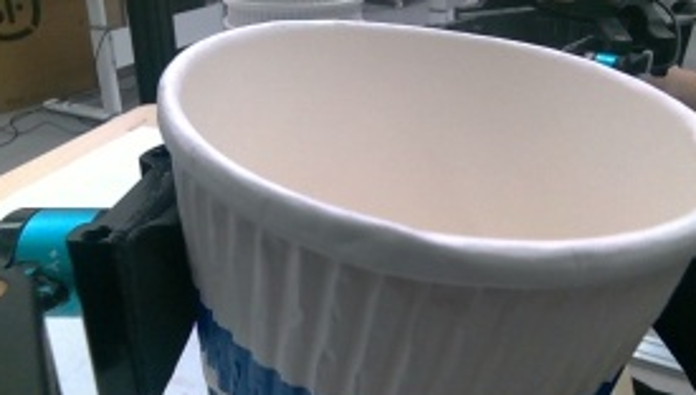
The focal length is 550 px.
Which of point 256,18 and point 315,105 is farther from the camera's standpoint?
point 256,18

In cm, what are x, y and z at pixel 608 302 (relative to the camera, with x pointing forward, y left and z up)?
(5.3, -2.5, -1.0)

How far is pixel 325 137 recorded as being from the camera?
9.9 cm

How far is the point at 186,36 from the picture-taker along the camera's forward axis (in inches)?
97.08

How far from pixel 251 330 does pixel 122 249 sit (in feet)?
0.07

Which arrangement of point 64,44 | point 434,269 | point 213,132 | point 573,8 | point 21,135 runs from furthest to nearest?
point 64,44 → point 21,135 → point 573,8 → point 213,132 → point 434,269

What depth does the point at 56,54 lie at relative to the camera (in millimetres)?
2414

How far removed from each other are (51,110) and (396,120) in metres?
2.62

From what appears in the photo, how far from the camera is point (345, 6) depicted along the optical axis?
286 millimetres

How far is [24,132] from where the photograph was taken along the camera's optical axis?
2159mm

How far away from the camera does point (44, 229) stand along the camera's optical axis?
7.9 centimetres

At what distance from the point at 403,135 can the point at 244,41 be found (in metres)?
0.03

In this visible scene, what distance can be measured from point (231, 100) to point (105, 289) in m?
0.03

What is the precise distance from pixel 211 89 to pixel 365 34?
1.22 inches

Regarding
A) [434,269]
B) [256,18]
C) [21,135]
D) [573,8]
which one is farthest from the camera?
[21,135]

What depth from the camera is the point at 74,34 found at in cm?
244.0

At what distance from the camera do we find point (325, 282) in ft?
0.17

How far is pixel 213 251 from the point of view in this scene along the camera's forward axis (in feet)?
0.21

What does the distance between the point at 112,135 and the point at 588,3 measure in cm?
54.9

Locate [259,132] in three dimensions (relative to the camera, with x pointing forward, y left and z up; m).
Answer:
(0.091, 0.015, 0.011)

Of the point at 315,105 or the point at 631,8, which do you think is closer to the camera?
the point at 315,105

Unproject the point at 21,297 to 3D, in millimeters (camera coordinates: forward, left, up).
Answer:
(64, 37, -11)

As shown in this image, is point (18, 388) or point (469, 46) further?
point (469, 46)
